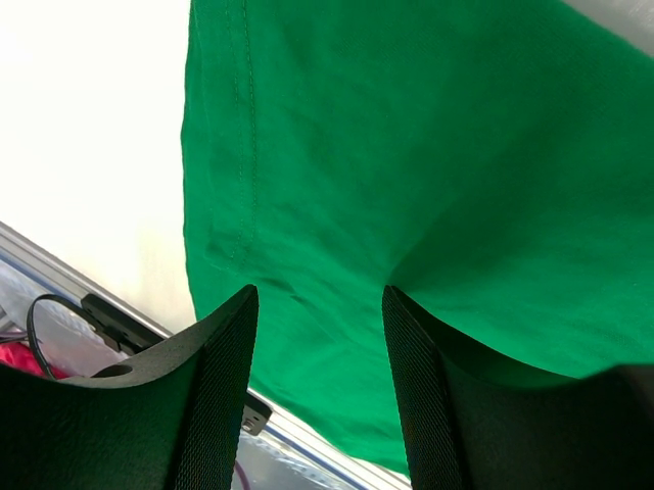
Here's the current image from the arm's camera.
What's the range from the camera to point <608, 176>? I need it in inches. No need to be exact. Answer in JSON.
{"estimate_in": 4}
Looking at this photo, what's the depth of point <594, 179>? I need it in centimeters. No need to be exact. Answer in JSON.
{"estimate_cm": 10}
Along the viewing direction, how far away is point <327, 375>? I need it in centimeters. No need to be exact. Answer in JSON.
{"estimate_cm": 25}
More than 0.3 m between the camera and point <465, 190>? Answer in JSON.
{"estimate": false}
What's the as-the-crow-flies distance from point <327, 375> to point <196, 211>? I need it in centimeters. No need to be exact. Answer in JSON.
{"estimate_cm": 13}
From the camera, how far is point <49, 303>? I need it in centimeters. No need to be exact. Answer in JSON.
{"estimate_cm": 42}
